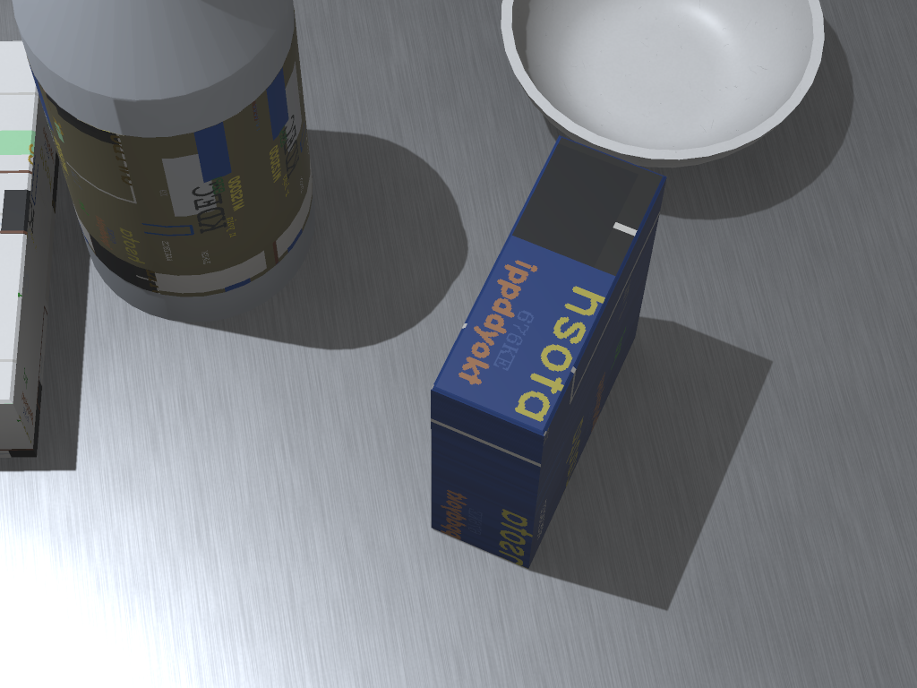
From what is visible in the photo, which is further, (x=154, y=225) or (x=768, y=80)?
(x=768, y=80)

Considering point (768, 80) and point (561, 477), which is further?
point (768, 80)

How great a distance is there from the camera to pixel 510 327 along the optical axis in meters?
0.454

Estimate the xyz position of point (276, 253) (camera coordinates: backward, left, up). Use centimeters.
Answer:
(-53.6, 4.8, 2.4)

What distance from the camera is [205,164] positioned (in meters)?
0.480

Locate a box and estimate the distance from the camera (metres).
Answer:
(541, 350), 0.451 metres

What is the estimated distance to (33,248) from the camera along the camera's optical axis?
53.1 centimetres

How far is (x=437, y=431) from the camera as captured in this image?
1.530ft

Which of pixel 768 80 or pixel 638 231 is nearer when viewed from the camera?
pixel 638 231

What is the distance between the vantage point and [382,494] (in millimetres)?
528

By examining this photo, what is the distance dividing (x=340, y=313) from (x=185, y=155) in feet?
0.298

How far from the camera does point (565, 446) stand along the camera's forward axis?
490 mm

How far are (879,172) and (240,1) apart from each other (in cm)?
21.0

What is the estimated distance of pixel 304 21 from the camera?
59.4 centimetres

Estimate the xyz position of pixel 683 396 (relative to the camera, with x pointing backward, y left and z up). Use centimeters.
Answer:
(-54.1, -6.0, -1.4)

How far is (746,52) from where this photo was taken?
0.583m

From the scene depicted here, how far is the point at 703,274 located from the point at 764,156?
0.043m

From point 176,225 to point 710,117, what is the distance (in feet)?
0.536
